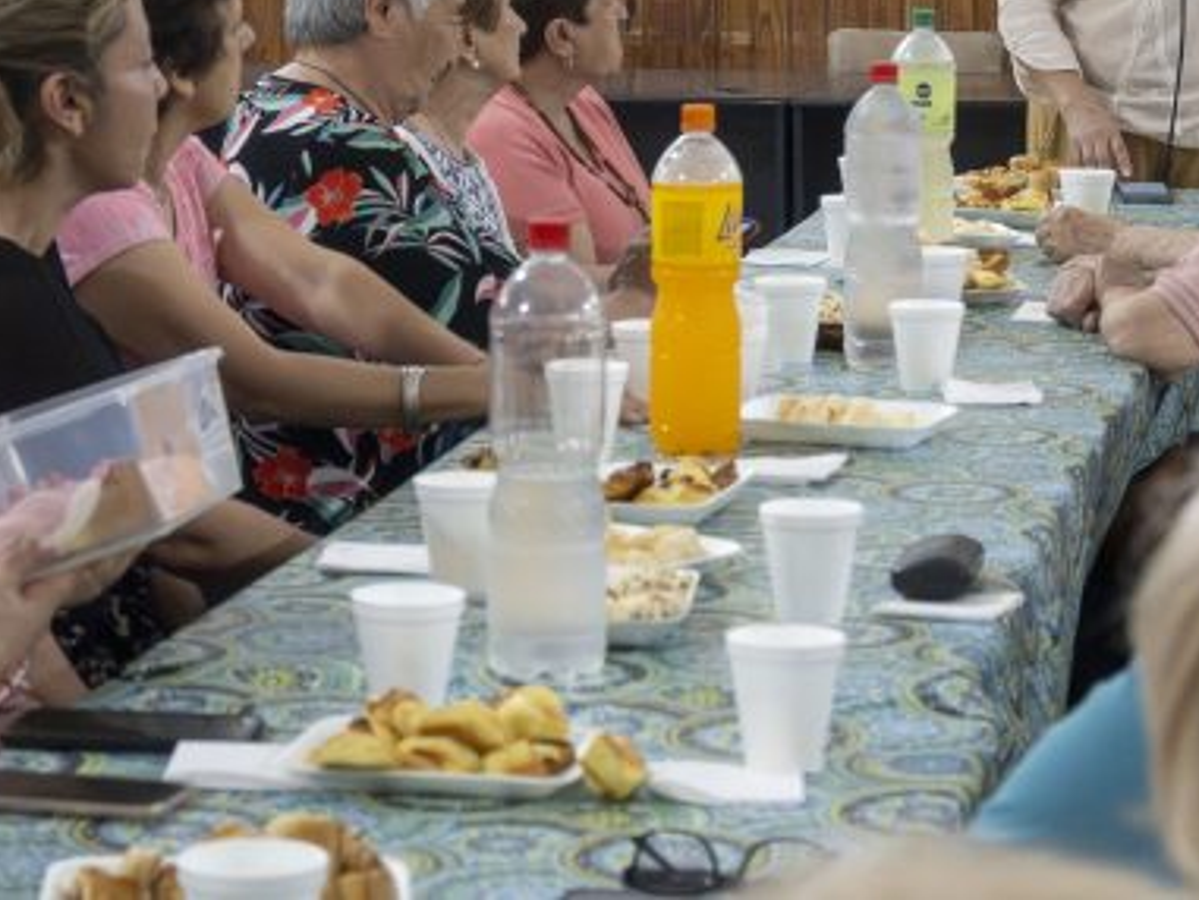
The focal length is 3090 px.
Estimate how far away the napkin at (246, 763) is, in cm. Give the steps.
Endpoints: (163, 776), (307, 776)
Actual span ≈ 9.4 cm
Span in pixels = 307 − 163 = 144 px
Distance = focal length × actual span / span in pixels = 3090 × 9.4 / 144 = 201.7 cm
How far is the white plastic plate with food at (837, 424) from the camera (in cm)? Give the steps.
Endpoints: (742, 413), (948, 424)
Actual span ≈ 21.5 cm
Span in pixels = √((948 − 742)² + (424 − 413)²) = 206 px
Distance = focal length × actual span / span in pixels = 3090 × 21.5 / 206 = 322.5 cm
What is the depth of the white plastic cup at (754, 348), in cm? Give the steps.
Endpoints: (747, 282), (754, 396)
Actual span ≈ 12.4 cm
Span in pixels = √((754 − 747)² + (396 − 282)²) = 114 px
Distance = focal length × actual span / span in pixels = 3090 × 12.4 / 114 = 336.1 cm
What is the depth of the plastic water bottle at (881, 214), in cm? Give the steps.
Endpoints: (881, 61), (879, 367)
Actual span ≈ 37.7 cm
Span in pixels = √((881 − 879)² + (367 − 61)²) = 306 px
Distance = focal length × actual span / span in pixels = 3090 × 37.7 / 306 = 380.7 cm
